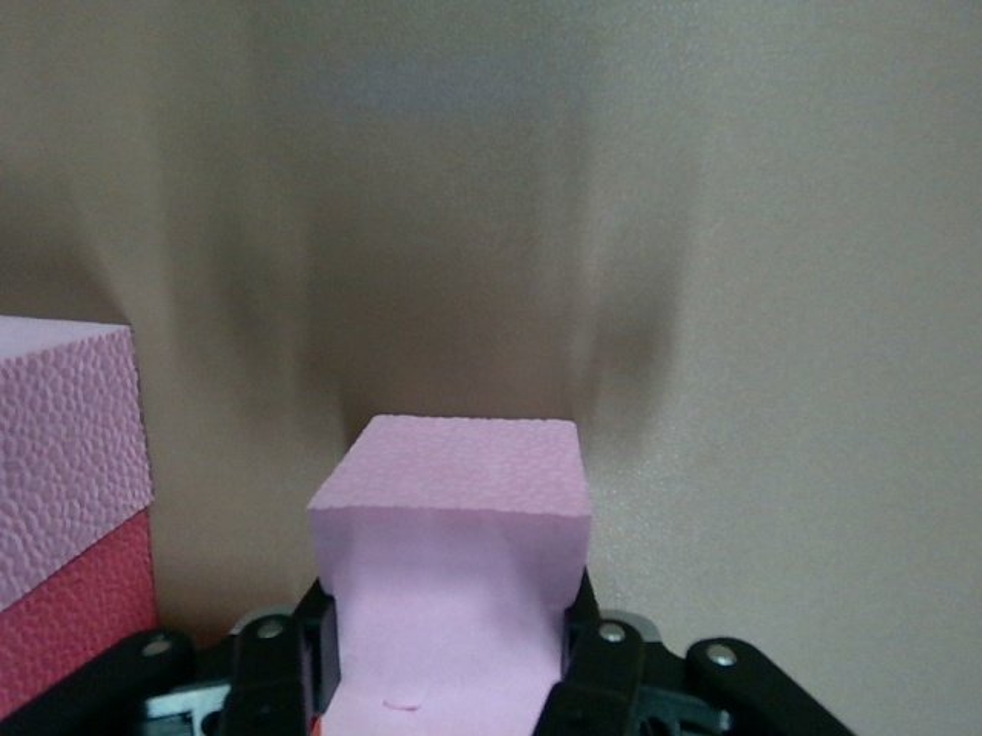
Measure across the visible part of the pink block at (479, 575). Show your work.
True span ≈ 5.3 cm
Opposite edges: (321, 575), (580, 575)
Apparent span = 580 - 321 = 259 px
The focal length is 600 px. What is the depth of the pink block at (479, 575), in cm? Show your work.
Depth = focal length · true span / apparent span = 600 · 5.3 / 259 = 12.3 cm
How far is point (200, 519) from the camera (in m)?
0.193
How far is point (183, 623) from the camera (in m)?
0.204
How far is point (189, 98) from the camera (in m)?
0.159
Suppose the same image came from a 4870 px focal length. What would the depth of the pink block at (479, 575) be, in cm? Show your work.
Depth = focal length · true span / apparent span = 4870 · 5.3 / 259 = 99.7 cm
